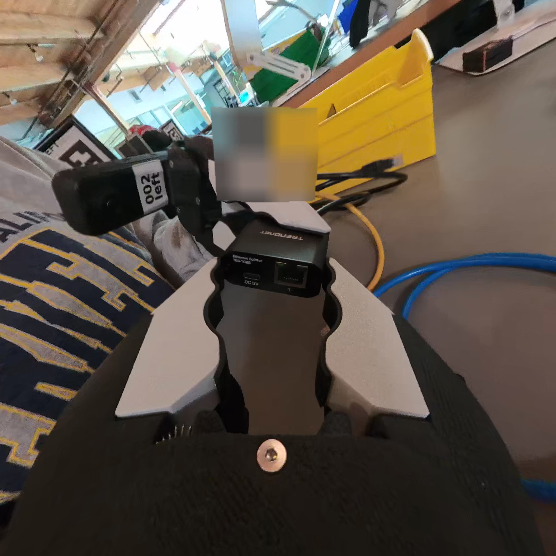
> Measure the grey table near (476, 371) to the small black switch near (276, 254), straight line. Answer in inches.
5.3
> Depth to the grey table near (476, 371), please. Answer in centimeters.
14.6
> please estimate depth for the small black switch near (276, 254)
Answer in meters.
0.125
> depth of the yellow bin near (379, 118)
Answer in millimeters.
299
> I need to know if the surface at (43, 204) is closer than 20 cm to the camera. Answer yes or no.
no
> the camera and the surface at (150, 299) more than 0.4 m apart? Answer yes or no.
no
